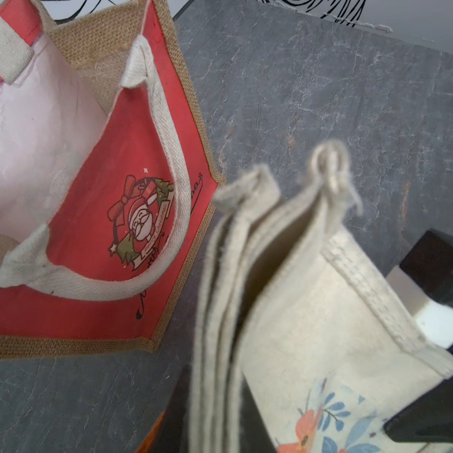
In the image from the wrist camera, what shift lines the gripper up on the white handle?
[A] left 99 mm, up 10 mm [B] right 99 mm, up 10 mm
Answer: A
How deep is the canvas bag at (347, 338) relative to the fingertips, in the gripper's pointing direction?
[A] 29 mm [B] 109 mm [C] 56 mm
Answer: A
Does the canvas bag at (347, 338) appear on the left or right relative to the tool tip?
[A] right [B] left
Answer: A
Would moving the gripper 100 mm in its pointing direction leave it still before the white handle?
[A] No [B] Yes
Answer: A
